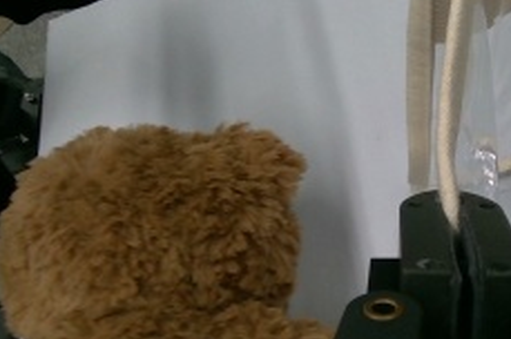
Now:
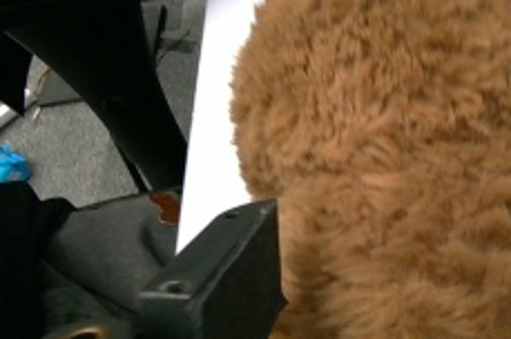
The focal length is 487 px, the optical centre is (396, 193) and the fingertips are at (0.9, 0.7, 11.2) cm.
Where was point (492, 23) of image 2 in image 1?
[142, 227]
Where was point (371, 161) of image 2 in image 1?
out of view
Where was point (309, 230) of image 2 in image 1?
out of view
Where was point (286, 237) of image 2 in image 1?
out of view
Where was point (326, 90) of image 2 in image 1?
[36, 287]
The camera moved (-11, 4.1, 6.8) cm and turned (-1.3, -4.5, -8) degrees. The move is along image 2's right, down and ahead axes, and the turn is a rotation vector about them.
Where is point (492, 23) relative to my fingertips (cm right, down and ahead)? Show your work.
Same point in image 1: (142, 227)
Lens distortion: small
Without the rotation = (142, 227) rotated by (1.3, 4.5, 8) degrees = (187, 183)
Shift in x = 187 − 492 = -305 px
Pixels from centre = 187 − 396 = -209 px
Depth = (focal length × move right − pixels from centre × move ahead) ÷ shift = (487 × (-11) − (-209) × 6.8) ÷ (-305) = (-5357 − (-1421.2)) ÷ (-305) = -3935.8 ÷ (-305) = 12.9 cm
Right of the camera = (x − centre x) × depth ÷ focal length = (492 − 396) × 12.9 ÷ 487 = 2.5 cm
Down from the camera = (y − centre y) × depth ÷ focal length = (23 − 193) × 12.9 ÷ 487 = -4.5 cm
From the fingertips = (right, down, depth) − fingertips = (2.5, -4.5, 12.9) − (0.9, 0.7, 11.2) = (1.6, -5.2, 1.7) cm
Between the fingers? no
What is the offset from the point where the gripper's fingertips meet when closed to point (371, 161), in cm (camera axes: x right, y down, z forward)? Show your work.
Same point in image 1: out of view, so can't triangulate
Depth ≈ 12.4 cm
Right of the camera = (x − centre x) × depth ÷ focal length = (371 − 396) × 12.4 ÷ 487 = -0.6 cm
Down from the camera = (y − centre y) × depth ÷ focal length = (161 − 193) × 12.4 ÷ 487 = -0.8 cm
From the fingertips = (right, down, depth) − fingertips = (-0.6, -0.8, 12.4) − (0.9, 0.7, 11.2) = (-1.5, -1.5, 1.2) cm
Between the fingers? no
